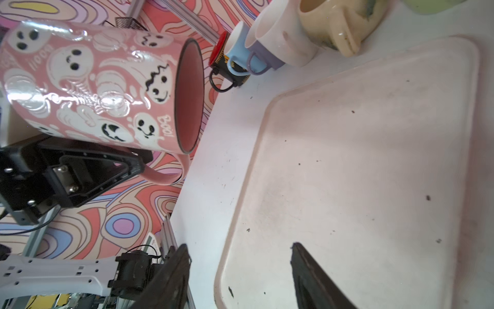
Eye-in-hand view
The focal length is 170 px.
Question: For alignment with the mug at [93, 85], what lateral step should the arm take?
Answer: 8.9cm left

Question: At what distance from the camera does the mug at [93, 85] appear?
Answer: 10.9cm

Question: Where does the mug at [93, 85] lie vertically with respect to the gripper's line of approach, according to the wrist camera?
Answer: 7.4cm up

